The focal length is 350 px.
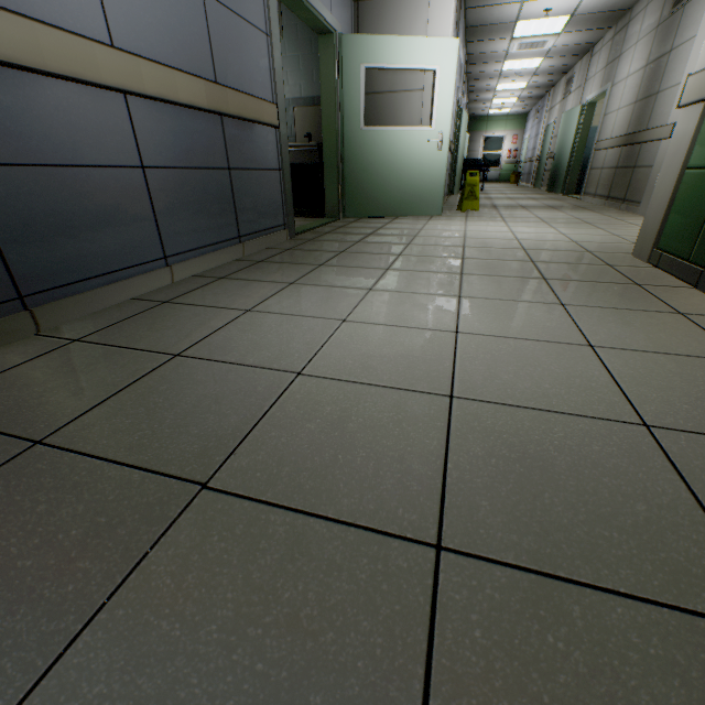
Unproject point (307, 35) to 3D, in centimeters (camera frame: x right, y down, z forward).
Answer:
(-62, -437, 487)

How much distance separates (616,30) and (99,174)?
1037 centimetres

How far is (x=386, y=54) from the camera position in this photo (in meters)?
4.26

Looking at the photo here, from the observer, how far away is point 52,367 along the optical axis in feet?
4.10

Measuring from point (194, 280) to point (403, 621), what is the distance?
2225mm

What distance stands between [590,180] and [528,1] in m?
3.50

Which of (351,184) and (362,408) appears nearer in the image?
(362,408)

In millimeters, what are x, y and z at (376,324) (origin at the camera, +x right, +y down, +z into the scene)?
(106, -126, 1576)

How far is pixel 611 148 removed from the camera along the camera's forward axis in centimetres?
657

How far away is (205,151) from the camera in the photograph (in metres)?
2.38

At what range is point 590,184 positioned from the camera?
7582 mm

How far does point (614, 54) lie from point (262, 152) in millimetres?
8572

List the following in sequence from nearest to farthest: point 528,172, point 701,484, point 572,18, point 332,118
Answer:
point 701,484 < point 332,118 < point 572,18 < point 528,172

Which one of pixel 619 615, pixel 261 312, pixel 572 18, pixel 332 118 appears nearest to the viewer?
pixel 619 615

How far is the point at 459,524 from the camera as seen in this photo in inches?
26.7

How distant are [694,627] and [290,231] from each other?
3.71 meters

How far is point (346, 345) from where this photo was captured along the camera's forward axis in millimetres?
1388

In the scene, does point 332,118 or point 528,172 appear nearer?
point 332,118

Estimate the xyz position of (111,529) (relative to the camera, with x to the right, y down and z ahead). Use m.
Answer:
(-0.46, 0.34, 0.68)

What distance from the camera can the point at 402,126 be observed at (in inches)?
199

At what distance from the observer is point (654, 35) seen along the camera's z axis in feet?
18.2

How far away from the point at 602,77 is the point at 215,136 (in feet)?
31.1
